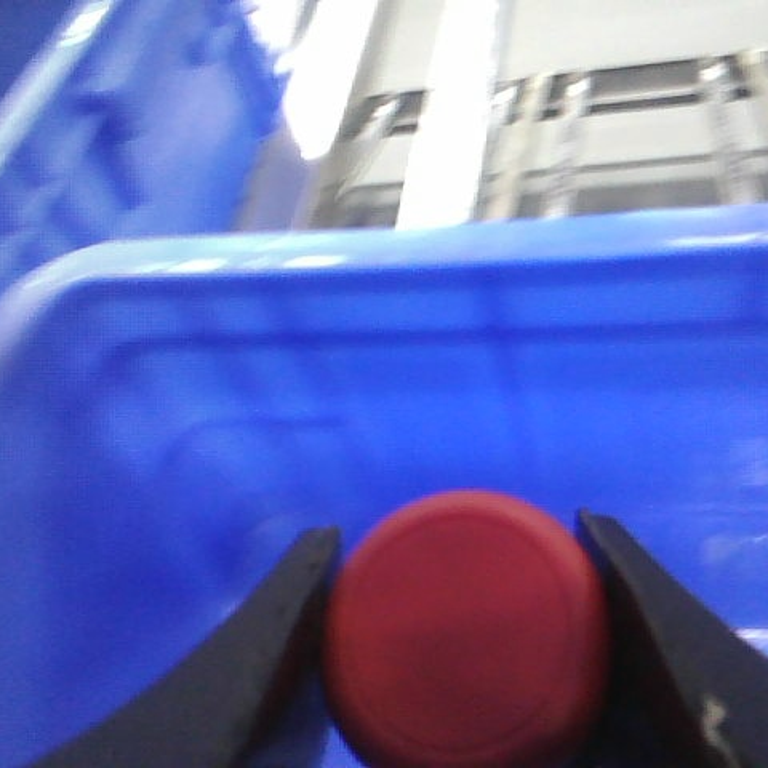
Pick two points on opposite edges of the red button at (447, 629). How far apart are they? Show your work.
Real span: about 3.4 cm
Opposite edges: (327, 629), (607, 629)
Span in the image = 607 - 327 = 280 px
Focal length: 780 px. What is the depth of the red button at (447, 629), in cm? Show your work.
Depth = focal length * real span / span in the image = 780 * 3.4 / 280 = 9.5 cm
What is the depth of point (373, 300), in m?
0.218
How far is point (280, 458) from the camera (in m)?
0.301
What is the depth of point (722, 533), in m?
0.300
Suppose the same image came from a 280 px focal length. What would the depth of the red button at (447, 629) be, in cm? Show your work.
Depth = focal length * real span / span in the image = 280 * 3.4 / 280 = 3.4 cm
